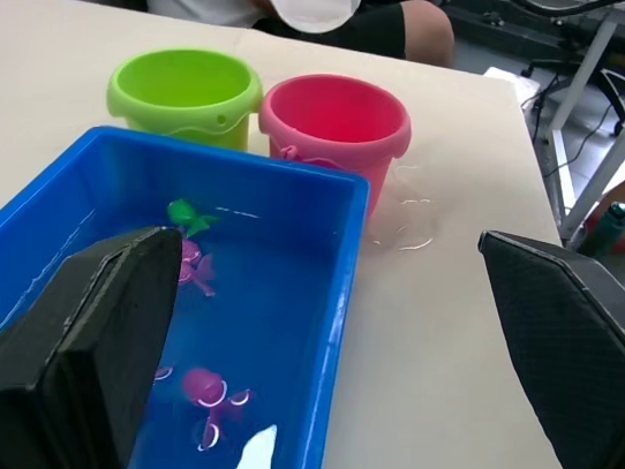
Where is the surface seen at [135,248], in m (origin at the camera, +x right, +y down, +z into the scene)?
(-0.030, 0.002, 0.078)

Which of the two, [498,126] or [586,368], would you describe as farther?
[498,126]

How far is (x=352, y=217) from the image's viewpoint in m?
0.272

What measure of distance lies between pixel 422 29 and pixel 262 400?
0.850 metres

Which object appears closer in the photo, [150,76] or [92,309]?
[92,309]

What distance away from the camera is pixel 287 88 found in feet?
1.228

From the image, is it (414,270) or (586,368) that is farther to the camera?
(414,270)

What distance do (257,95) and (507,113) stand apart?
0.396 m

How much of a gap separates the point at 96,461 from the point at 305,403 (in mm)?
129

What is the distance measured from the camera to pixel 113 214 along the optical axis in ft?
1.097

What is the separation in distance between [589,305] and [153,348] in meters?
0.073

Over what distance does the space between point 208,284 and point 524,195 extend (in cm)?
33.0

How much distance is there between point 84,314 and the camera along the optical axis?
6.2cm

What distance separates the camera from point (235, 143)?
0.351m

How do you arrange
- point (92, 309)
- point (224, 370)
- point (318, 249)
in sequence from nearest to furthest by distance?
point (92, 309) → point (224, 370) → point (318, 249)

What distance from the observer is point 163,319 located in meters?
0.089

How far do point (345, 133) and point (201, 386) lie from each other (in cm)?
25.1

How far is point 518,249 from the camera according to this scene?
86 millimetres

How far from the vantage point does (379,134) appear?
38.5 cm

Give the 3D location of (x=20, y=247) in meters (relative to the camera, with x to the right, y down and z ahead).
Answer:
(-0.166, 0.007, 0.258)

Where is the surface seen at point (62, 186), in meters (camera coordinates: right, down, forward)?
(-0.156, -0.030, 0.284)

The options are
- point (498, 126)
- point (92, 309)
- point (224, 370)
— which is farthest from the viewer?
point (498, 126)

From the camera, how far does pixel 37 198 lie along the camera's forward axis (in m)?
0.264
